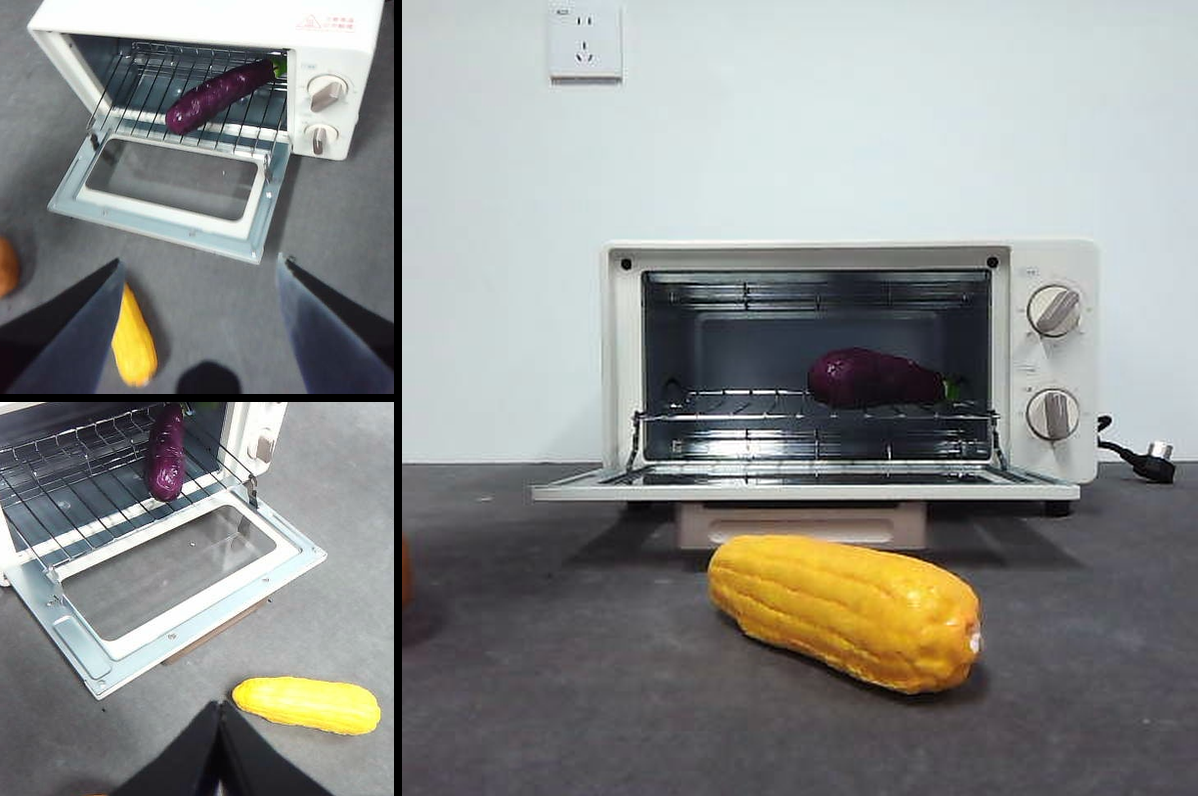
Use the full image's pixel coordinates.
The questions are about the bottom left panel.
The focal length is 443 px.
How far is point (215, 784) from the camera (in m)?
0.112
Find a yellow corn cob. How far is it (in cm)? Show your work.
Position in the image: (307, 703)
Edge pixels: (230, 694), (381, 713)
Size in the image = √((381 - 230)² + (713 - 694)²) = 152 px
Real size ≈ 13.8 cm
Depth = focal length · real size / size in the image = 443 · 13.8 / 152 = 40.2 cm
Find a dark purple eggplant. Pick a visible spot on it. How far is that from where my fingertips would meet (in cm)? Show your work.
Where the fingertips would meet: pixel (222, 732), depth ≈ 12.3 cm
Dark purple eggplant: pixel (165, 456), depth ≈ 47.6 cm
Forward = object depth - fingertip depth = 47.6 - 12.3 = 35.3 cm
Right of the fingertips ≈ -5.8 cm
Down from the fingertips ≈ -21.2 cm
Total distance = √(forward² + right² + down²) = √(35.3² + (-5.8)² + (-21.2)²) = 41.6 cm
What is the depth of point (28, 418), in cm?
52.4
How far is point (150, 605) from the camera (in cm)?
47.4
